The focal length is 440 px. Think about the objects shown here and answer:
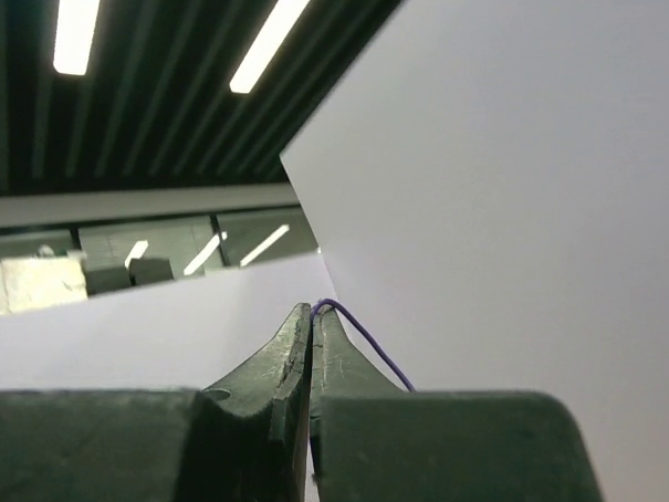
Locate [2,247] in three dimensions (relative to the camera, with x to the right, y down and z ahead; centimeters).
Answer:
(-291.6, -3.4, 376.8)

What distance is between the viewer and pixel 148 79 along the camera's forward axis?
3.675 metres

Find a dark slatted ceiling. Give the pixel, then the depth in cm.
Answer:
[164, 111], 403.1 cm

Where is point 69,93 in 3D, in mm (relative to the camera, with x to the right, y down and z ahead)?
(-2185, -1297, 3552)

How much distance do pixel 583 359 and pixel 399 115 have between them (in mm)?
483

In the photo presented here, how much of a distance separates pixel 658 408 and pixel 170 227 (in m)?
4.575

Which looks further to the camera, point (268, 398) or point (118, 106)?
point (118, 106)

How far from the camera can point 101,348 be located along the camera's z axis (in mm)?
748

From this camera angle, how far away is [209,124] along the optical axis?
4.366m

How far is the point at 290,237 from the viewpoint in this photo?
17.099ft

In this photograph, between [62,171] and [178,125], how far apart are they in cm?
126.6

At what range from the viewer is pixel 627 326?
0.542 metres

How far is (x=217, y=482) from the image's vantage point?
3.9cm

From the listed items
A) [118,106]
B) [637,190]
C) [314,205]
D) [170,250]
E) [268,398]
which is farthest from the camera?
[170,250]

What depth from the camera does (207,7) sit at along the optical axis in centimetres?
328.2

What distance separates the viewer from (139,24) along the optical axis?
3.230 metres

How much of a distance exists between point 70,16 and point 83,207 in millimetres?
1827

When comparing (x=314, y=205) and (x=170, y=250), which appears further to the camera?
(x=170, y=250)
